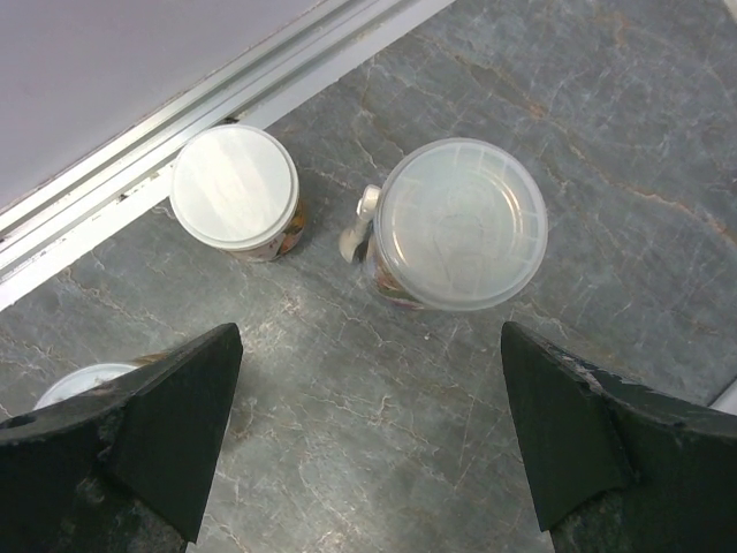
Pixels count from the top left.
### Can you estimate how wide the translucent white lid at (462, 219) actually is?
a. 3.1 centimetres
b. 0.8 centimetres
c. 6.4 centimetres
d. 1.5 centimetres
c

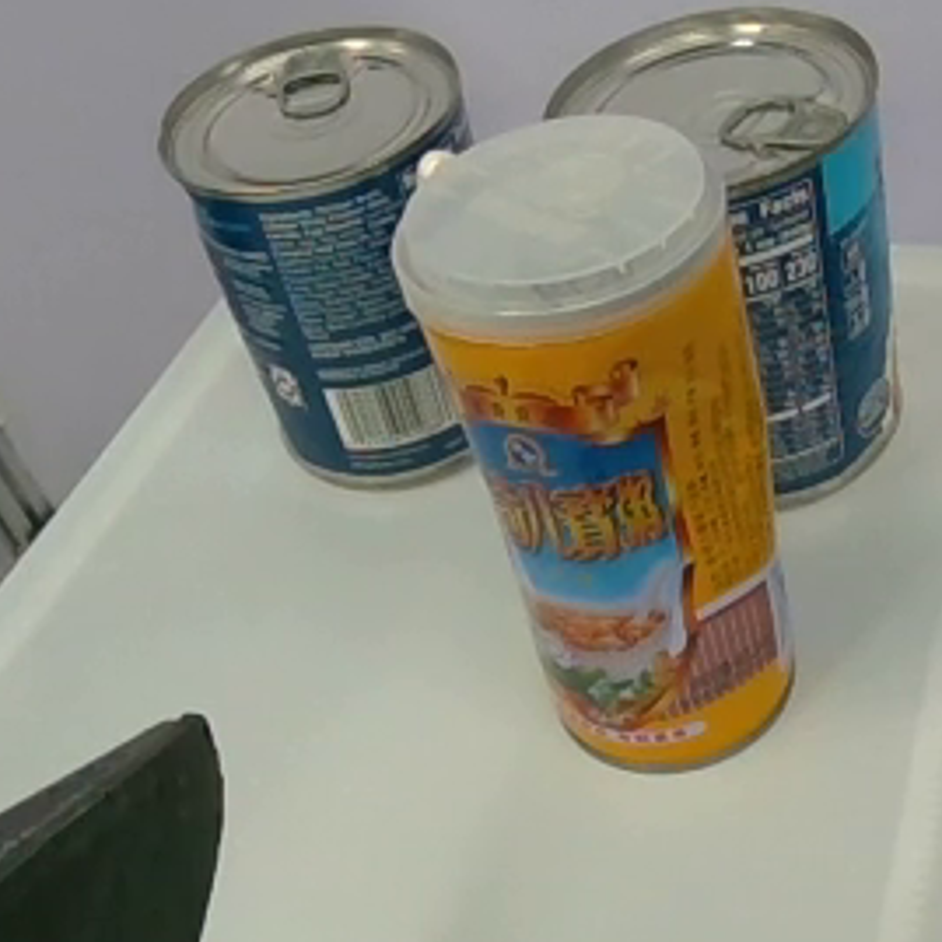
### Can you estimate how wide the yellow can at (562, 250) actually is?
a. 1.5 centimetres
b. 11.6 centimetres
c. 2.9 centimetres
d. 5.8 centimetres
d

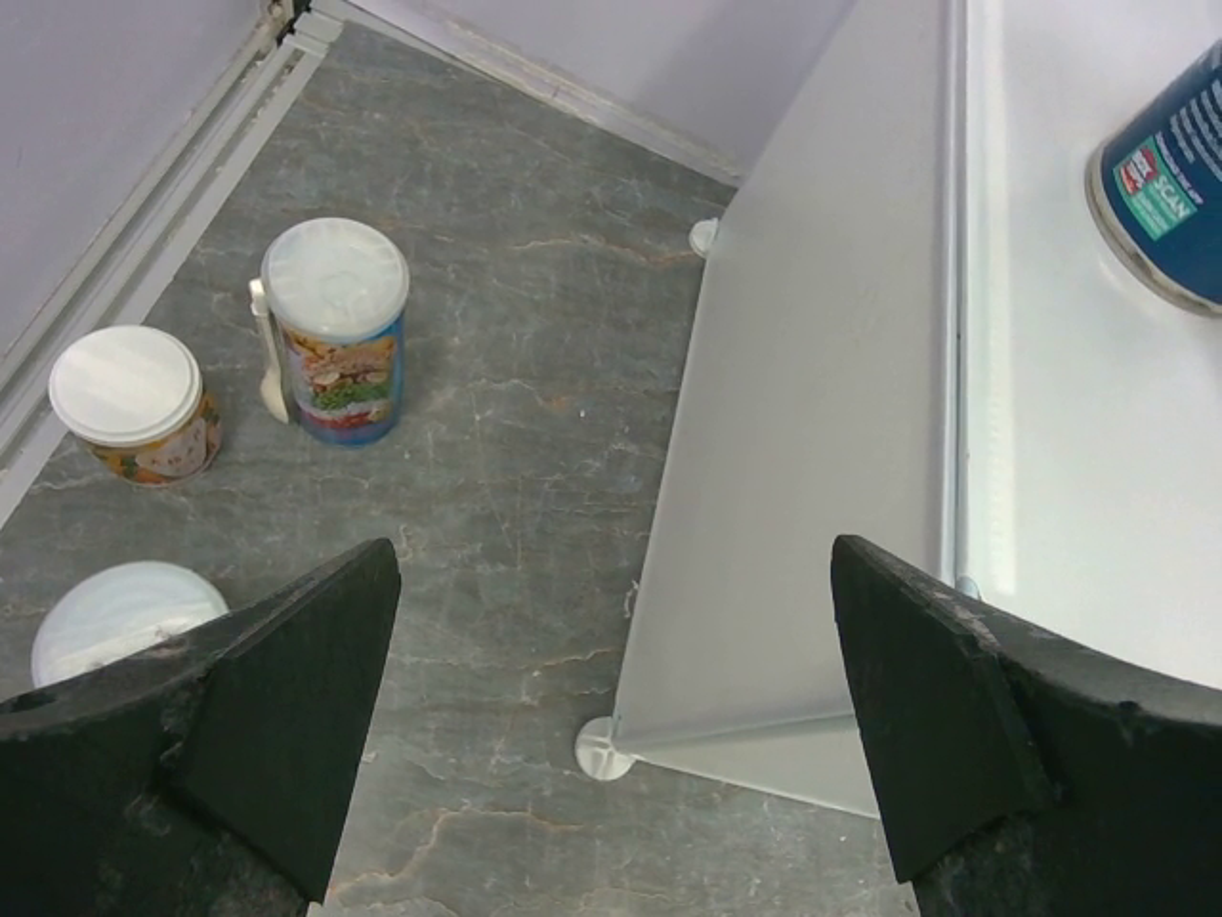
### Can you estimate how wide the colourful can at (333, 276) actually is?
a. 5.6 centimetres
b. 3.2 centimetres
a

